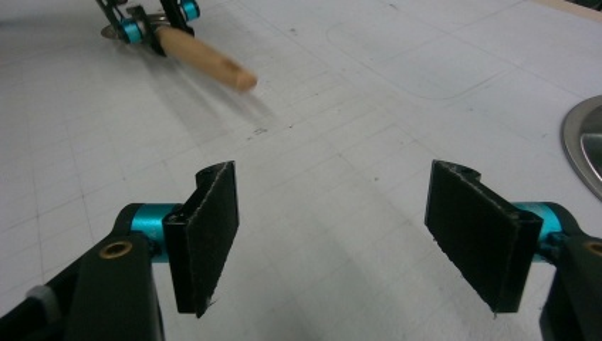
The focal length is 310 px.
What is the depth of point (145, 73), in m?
0.263
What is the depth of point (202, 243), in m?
0.075
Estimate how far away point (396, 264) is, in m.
0.146
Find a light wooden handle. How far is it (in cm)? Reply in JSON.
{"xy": [181, 46], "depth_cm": 23.1}
